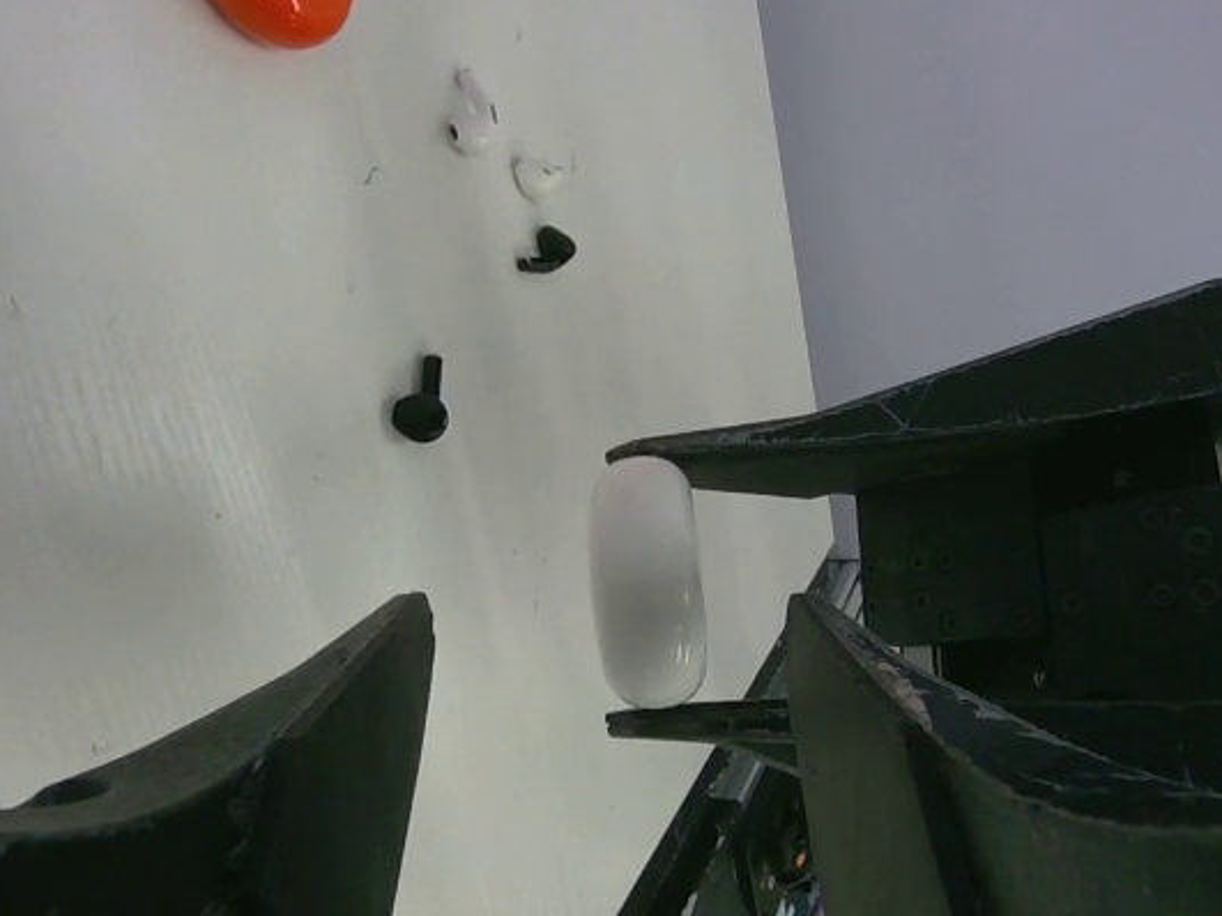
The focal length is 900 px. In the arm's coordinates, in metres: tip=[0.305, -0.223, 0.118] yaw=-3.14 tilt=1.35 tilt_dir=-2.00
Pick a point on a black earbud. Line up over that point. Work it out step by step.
Black earbud: at (417, 413)
Spot straight below the gripper: (166, 629)
Offset right in the image ≈ 0.073 m
Offset up in the image ≈ 0.070 m
Image right, in the arm's axes = (cos(yaw), sin(yaw)) = (cos(-3.14), sin(-3.14)) = (-1.000, -0.002)
Image up, in the arm's axes = (-sin(yaw), cos(yaw)) = (0.002, -1.000)
Move = offset right × image right + offset up × image up = 0.073 × (-1.000, -0.002) + 0.070 × (0.002, -1.000) = (-0.073, -0.070) m
New position = tip + move = (0.305, -0.223) + (-0.073, -0.070) = (0.232, -0.293) m
Length of the move = √((-0.073)² + (-0.070)²) = 0.101 m
Lined up already (within 0.02 m)? 0.101 ≥ 0.02, so no
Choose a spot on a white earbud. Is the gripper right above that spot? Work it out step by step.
White earbud: at (475, 123)
Spot straight below the gripper: (166, 629)
Offset right in the image ≈ 0.088 m
Offset up in the image ≈ 0.177 m
Image right, in the arm's axes = (cos(yaw), sin(yaw)) = (cos(-3.14), sin(-3.14)) = (-1.000, -0.002)
Image up, in the arm's axes = (-sin(yaw), cos(yaw)) = (0.002, -1.000)
Move = offset right × image right + offset up × image up = 0.088 × (-1.000, -0.002) + 0.177 × (0.002, -1.000) = (-0.088, -0.177) m
New position = tip + move = (0.305, -0.223) + (-0.088, -0.177) = (0.217, -0.400) m
Length of the move = √((-0.088)² + (-0.177)²) = 0.198 m
Lined up (within 0.02 m)? 0.198 ≥ 0.02, so no
